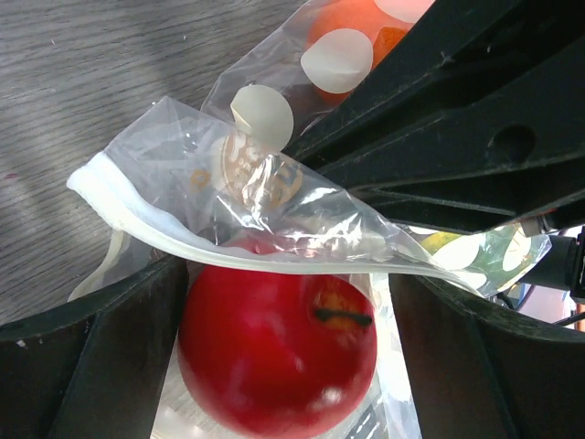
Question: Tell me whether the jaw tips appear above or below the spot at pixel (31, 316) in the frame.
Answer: above

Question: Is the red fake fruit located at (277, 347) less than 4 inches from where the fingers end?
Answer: yes

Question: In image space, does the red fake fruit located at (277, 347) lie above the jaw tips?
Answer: no

